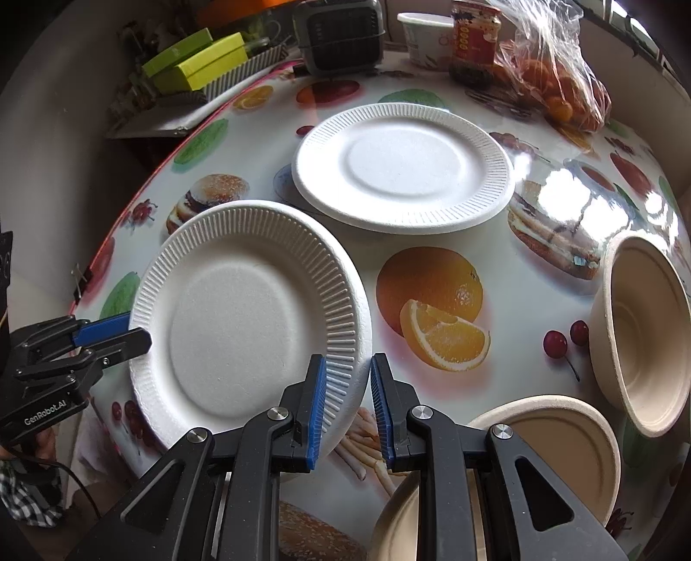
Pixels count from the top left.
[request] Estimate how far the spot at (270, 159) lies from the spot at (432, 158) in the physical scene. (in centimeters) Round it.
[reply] 15
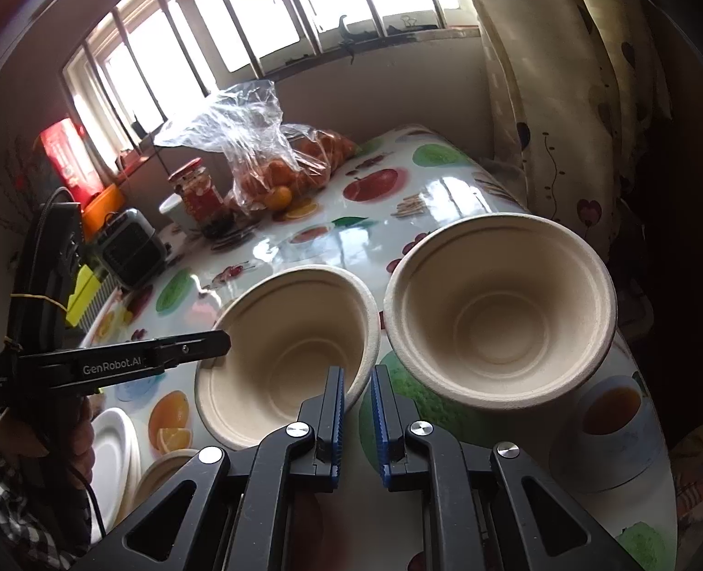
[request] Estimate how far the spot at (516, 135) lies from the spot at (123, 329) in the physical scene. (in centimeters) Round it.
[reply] 83
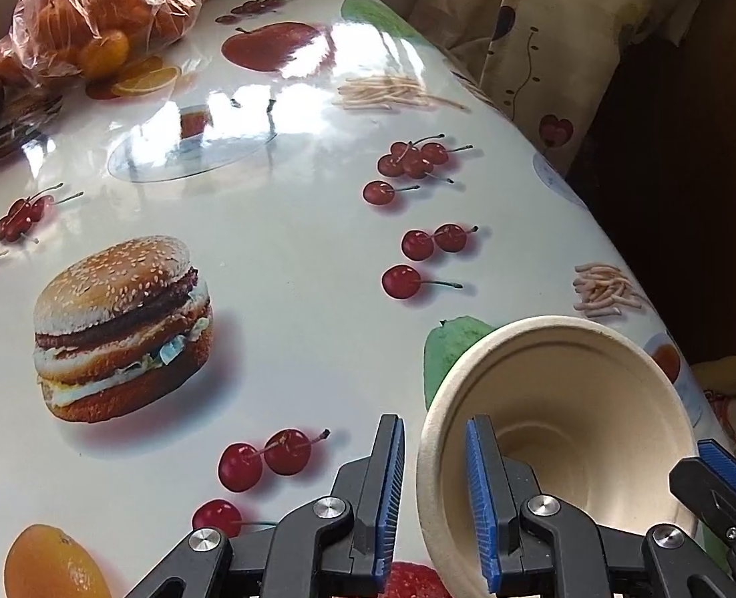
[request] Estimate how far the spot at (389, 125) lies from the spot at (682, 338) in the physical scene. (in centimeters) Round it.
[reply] 86
